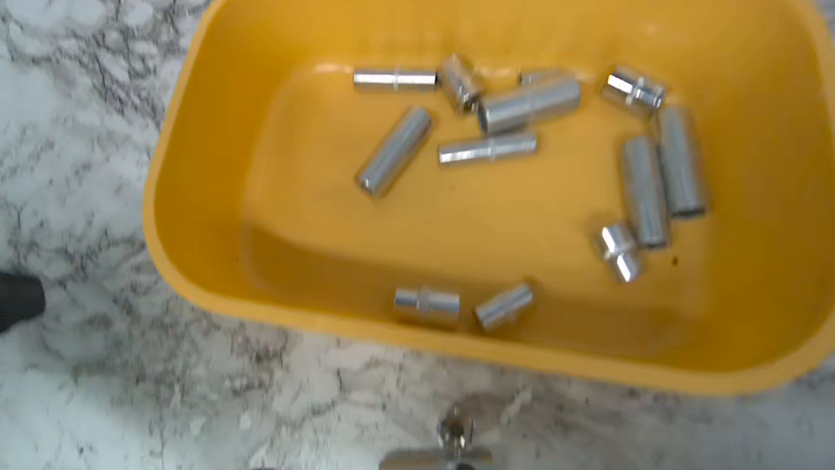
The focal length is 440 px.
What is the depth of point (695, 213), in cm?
19.4
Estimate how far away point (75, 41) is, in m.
0.324
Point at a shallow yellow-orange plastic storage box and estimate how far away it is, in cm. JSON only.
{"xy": [272, 244], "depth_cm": 23.7}
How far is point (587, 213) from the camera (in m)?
0.214
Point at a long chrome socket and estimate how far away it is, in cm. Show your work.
Position in the image: (407, 134)
Opposite edges: (364, 192), (426, 110)
Size in the image = sqrt((426 - 364)^2 + (192 - 110)^2) = 103 px
Actual size ≈ 5.2 cm
Distance = focal length * actual size / size in the image = 440 * 5.2 / 103 = 22.2 cm
